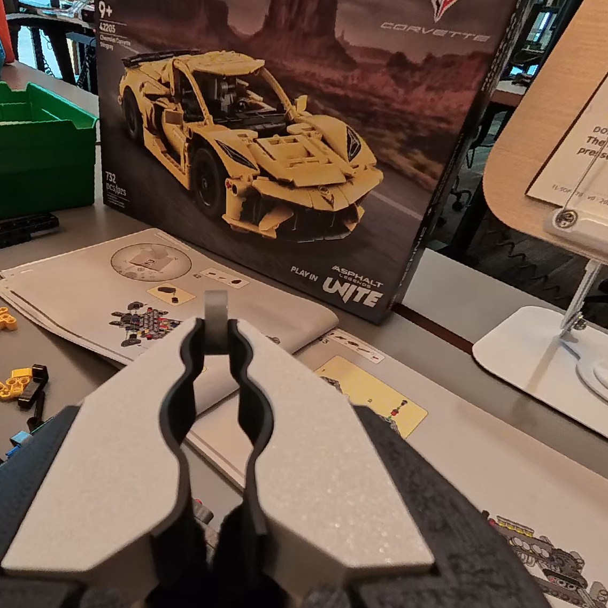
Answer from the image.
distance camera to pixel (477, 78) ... 34 centimeters
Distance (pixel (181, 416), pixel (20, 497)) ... 4 centimeters
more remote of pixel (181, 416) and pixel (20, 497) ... pixel (181, 416)
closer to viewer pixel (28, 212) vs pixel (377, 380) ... pixel (377, 380)
